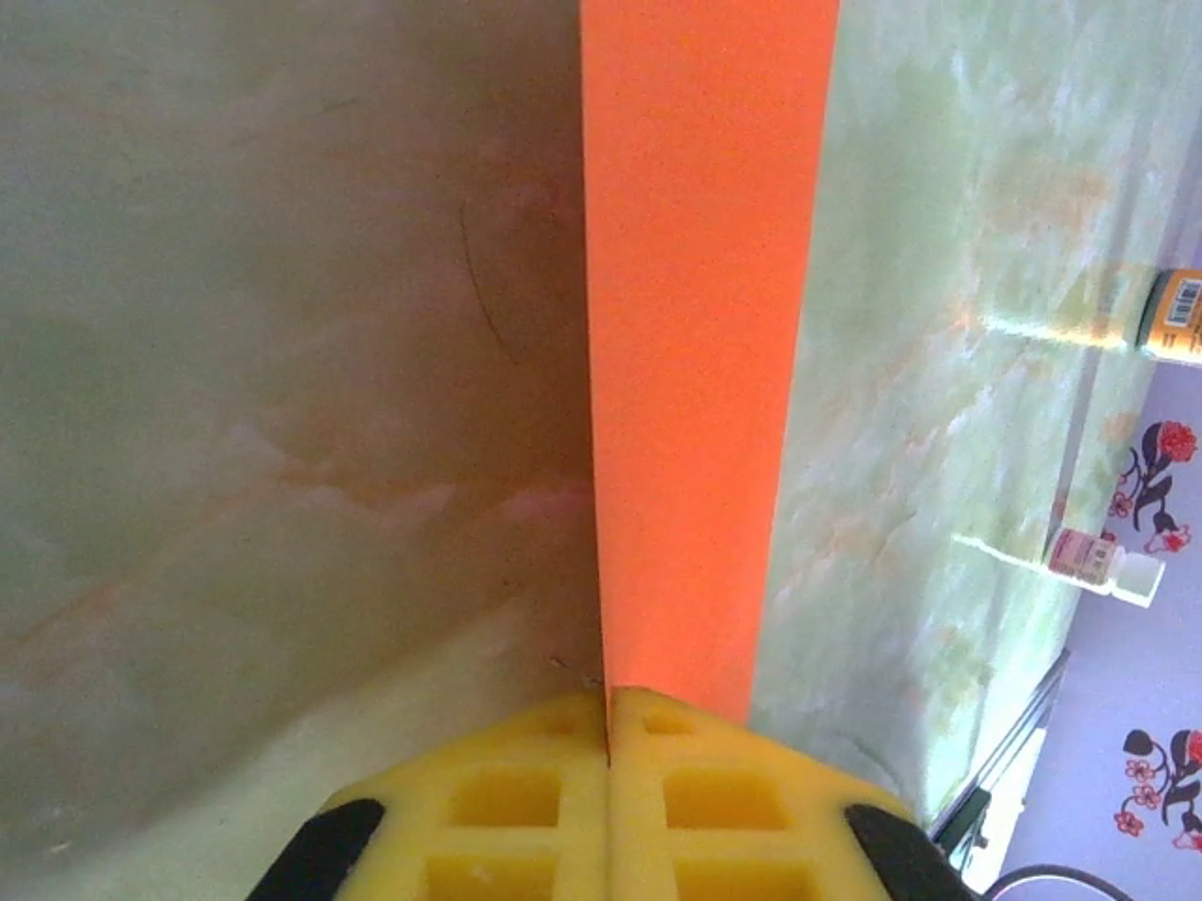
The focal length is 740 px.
Query: How wide is the bottle at pixel (1082, 558), for grasping purposes? I need it in cm. Roughly is fine.
Result: 3 cm
Query: Farther one, the orange sheet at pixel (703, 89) or the bottle at pixel (1082, 558)?
Result: the bottle
Query: Could you work out the distance between the bottle at pixel (1082, 558) and the orange sheet at pixel (703, 89)? I need it in cm. Roughly is fine.
Result: 40 cm
